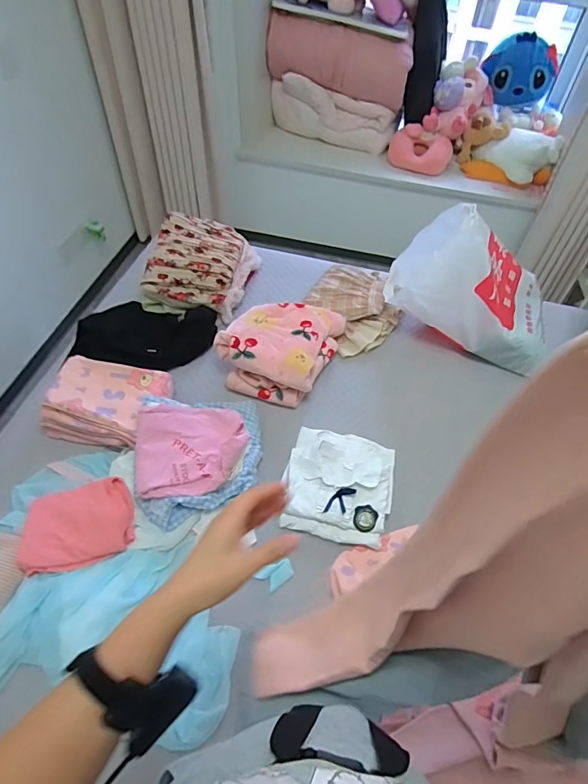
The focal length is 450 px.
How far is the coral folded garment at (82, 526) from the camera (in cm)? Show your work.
Endpoints: (17, 548), (134, 513)
Real size ≈ 24.8 cm
Apparent size = √((134 - 17)² + (548 - 513)²) = 122 px
Depth = focal length × real size / apparent size = 450 × 24.8 / 122 = 91.5 cm
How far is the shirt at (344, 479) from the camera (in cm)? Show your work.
Endpoints: (283, 473), (392, 503)
Real size ≈ 26.0 cm
Apparent size = √((392 - 283)² + (503 - 473)²) = 113 px
Depth = focal length × real size / apparent size = 450 × 26.0 / 113 = 103.5 cm
